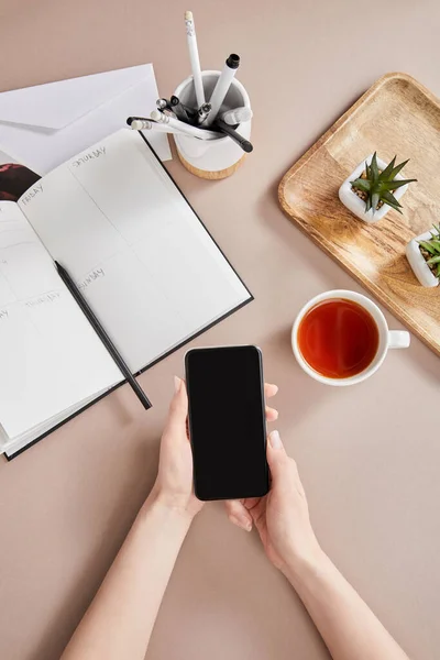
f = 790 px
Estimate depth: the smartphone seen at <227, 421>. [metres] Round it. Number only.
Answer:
0.73
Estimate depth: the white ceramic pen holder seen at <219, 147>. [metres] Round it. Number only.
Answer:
0.75
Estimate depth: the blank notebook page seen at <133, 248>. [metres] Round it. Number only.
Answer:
0.79
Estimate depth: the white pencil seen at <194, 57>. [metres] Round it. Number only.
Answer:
0.68
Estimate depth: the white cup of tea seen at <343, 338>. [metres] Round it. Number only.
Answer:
0.77
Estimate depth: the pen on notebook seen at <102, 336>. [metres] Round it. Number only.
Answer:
0.78
